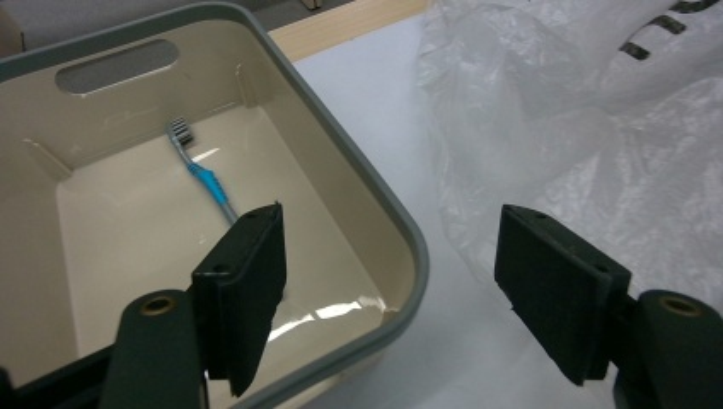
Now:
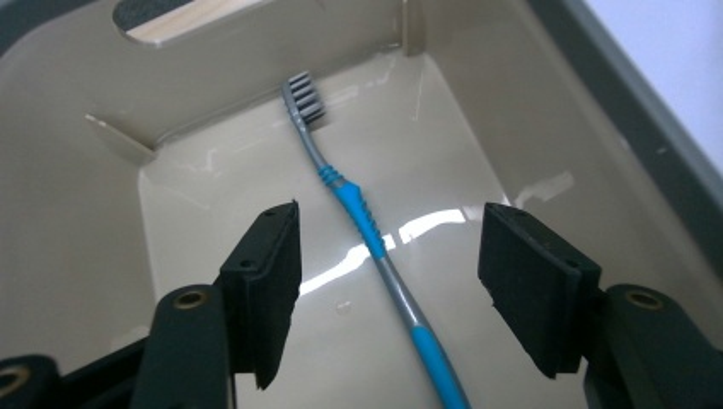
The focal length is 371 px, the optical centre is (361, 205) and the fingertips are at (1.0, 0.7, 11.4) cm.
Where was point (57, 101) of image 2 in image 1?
[6, 125]
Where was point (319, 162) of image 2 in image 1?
[188, 162]
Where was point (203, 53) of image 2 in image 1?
[113, 103]
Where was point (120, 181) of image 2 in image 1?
[43, 192]
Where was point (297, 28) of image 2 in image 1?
[174, 89]
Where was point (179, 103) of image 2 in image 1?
[95, 135]
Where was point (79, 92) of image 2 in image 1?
[22, 122]
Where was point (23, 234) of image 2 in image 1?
out of view
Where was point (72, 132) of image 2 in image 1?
[11, 150]
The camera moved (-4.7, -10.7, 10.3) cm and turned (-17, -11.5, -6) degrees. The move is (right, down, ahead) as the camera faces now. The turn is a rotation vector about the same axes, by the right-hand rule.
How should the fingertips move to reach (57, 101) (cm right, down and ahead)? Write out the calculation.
In image 1: (6, 125)
Lens distortion: small
Corrected for the turn = (6, 125) rotated by (17, 11.5, 6) degrees = (110, -12)
Shift in y = -12 - 101 = -113 px
Pixels from centre = -12 - 205 = -217 px
Depth = (focal length * move down - pixels from centre * move ahead) / shift = (371 * (-10.7) - (-217) * 10.3) / (-113) = (-3969.7 - (-2235.1)) / (-113) = -1734.6 / (-113) = 15.4 cm
Right of the camera ≈ -12.8 cm
Down from the camera ≈ -4.3 cm
From the fingertips = (right, down, depth) - fingertips = (-12.8, -4.3, 15.4) - (1.0, 0.7, 11.4) = (-13.8, -5.0, 4.0) cm
Is that point where the fingertips would close? no
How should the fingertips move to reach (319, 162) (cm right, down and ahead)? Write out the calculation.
In image 1: (188, 162)
Lens distortion: small
Corrected for the turn = (188, 162) rotated by (17, 11.5, 6) degrees = (273, 35)
Shift in y = 35 - 162 = -127 px
Pixels from centre = 35 - 205 = -170 px
Depth = (focal length * move down - pixels from centre * move ahead) / shift = (371 * (-10.7) - (-170) * 10.3) / (-127) = (-3969.7 - (-1751)) / (-127) = -2218.7 / (-127) = 17.5 cm
Right of the camera = (x - centre x) * depth / focal length = (319 - 361) * 17.5 / 371 = -2.0 cm
Down from the camera = (y - centre y) * depth / focal length = (162 - 205) * 17.5 / 371 = -2.0 cm
From the fingertips = (right, down, depth) - fingertips = (-2.0, -2.0, 17.5) - (1.0, 0.7, 11.4) = (-3.0, -2.7, 6.1) cm
Is that point where the fingertips would close? no
